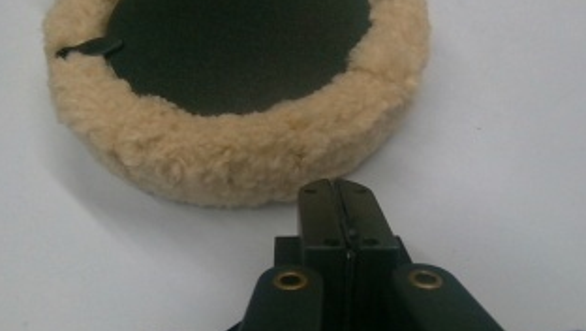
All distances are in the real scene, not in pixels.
How distant is the spot at pixel (x=571, y=138) from the spot at pixel (x=106, y=301)? Tell me briefly. Answer: I get 6.4 inches.
Is the spot at pixel (x=389, y=294) nearer than 5.7 inches to the camera or not? Answer: yep
What's the distance to the spot at pixel (x=111, y=267) from the camera position? Tell me briefly. Answer: Looks like 4.8 inches.
